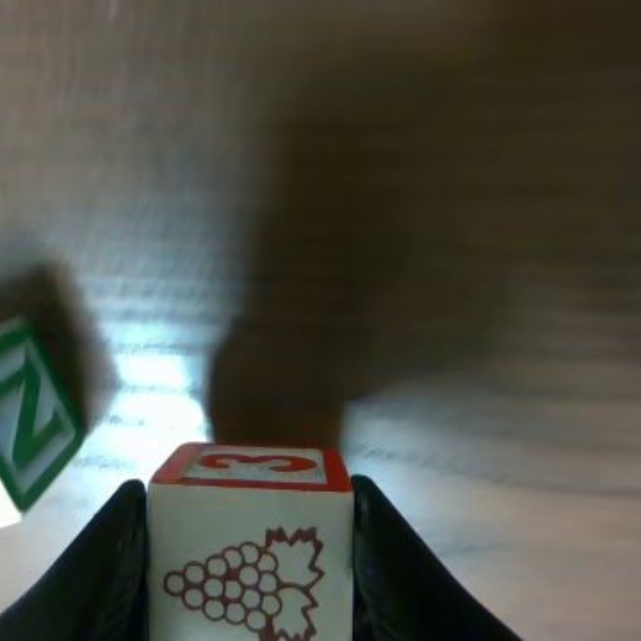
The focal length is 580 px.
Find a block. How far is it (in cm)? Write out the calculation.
Pixel: (250, 579)
Edges: (150, 542), (351, 542)
Span in pixels = 351 - 150 = 201 px
True span ≈ 2.9 cm
Depth = focal length · true span / span in pixels = 580 · 2.9 / 201 = 8.4 cm
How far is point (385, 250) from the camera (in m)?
0.105
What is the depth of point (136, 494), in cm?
8.6
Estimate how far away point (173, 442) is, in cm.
12.1
